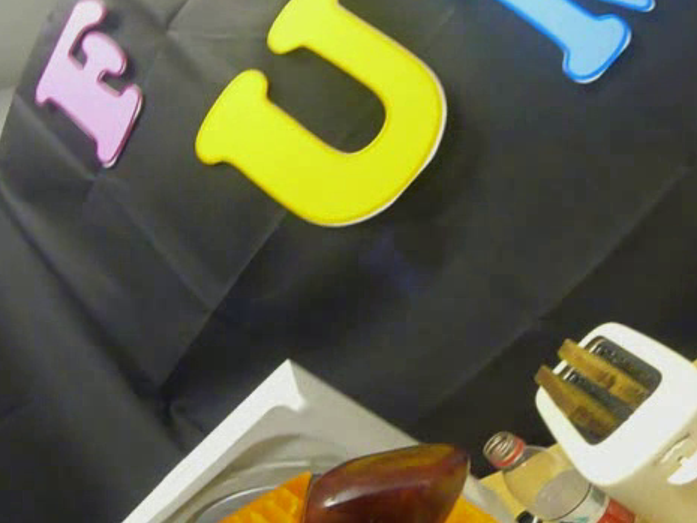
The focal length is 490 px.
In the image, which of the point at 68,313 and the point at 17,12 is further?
the point at 17,12

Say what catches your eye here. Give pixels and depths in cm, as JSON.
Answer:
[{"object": "small bottle", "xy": [571, 502], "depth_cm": 31.8}, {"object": "white chopstick holder", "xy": [661, 442], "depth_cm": 25.8}]

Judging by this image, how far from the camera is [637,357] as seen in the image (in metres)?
0.352

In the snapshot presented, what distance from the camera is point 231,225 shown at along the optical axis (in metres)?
0.740

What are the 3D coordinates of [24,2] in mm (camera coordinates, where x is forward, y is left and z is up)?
(1621, 1572, 1444)

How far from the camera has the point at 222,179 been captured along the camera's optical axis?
0.723 meters

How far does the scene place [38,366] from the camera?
2.847 feet

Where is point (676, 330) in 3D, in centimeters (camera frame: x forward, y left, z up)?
(53.8, -44.2, -10.3)

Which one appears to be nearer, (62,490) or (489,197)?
(489,197)

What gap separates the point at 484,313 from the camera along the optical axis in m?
0.637

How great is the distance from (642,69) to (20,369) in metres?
1.245

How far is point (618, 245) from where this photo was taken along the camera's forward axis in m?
0.542

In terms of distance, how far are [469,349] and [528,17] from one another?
514 mm

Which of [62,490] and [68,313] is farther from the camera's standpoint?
[68,313]

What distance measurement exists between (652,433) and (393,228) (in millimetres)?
450

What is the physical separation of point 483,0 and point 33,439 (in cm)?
117.6

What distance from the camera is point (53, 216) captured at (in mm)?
914

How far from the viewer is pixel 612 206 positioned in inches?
20.91
